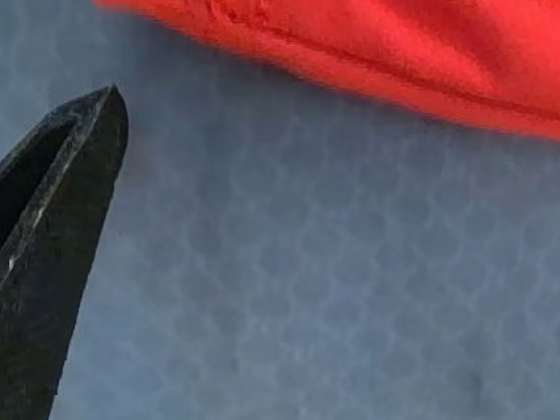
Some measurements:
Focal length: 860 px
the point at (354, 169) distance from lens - 13.7 cm
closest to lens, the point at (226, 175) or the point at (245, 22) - the point at (245, 22)
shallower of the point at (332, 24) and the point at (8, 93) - the point at (332, 24)
